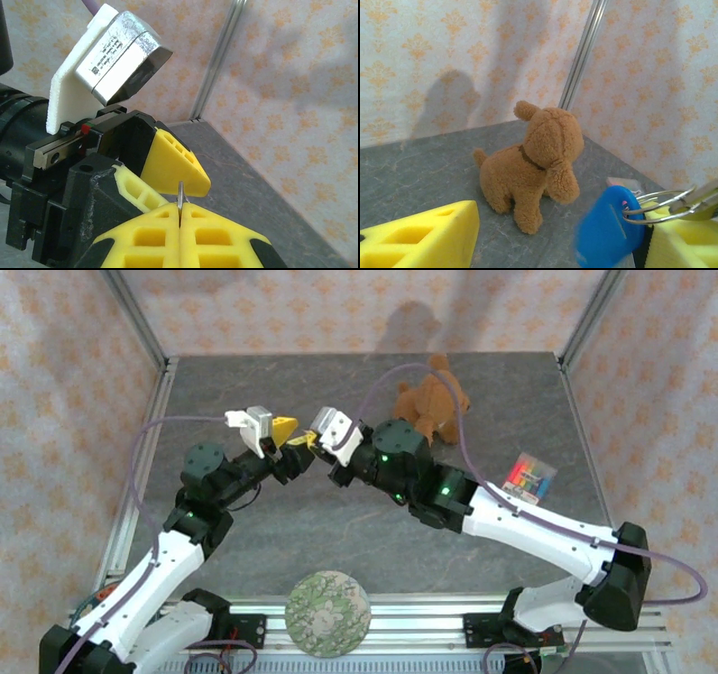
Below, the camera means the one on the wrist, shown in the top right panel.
> Tell me the up/down offset of the silver key at 715,193 relative to the end effector's line of sight in the wrist image.
2.9cm up
> Figure out whether the silver key at 715,193 lies left or right of the hand.
right
> by how far is the blue-headed key at 609,230 above or below the gripper axis in the wrist cam image
0.3cm down
> Tell me which way, left or right, the TCP should go for the blue-headed key at 609,230.
right
